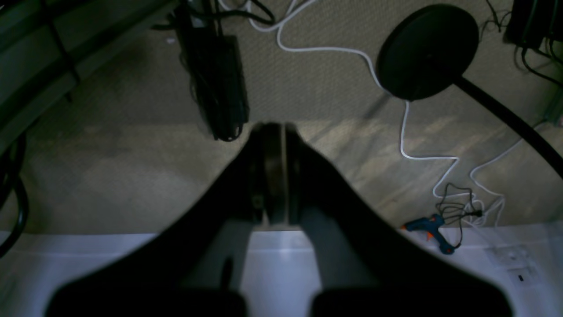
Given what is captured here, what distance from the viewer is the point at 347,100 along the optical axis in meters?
0.631

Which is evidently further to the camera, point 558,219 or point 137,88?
point 558,219

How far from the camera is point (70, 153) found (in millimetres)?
692

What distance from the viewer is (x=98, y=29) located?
18.2cm

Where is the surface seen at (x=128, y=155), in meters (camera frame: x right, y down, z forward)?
(-0.453, -0.009, 0.709)

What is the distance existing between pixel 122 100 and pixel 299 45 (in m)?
0.453

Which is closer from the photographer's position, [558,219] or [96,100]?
[96,100]

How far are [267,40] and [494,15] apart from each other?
499mm

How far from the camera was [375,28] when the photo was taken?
1.700ft

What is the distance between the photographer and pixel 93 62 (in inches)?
6.97

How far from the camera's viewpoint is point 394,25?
0.516 meters

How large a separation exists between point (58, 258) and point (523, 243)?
195.1 centimetres

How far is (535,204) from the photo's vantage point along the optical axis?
1001mm

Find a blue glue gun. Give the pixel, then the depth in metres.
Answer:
(429,229), 1.003 metres

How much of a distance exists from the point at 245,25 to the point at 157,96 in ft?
0.922

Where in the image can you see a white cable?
(403, 132)

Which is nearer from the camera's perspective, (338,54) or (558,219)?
(338,54)

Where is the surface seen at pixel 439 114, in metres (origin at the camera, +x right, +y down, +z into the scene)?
(0.444, -0.126, 0.678)

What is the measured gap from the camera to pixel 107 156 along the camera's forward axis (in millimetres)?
709
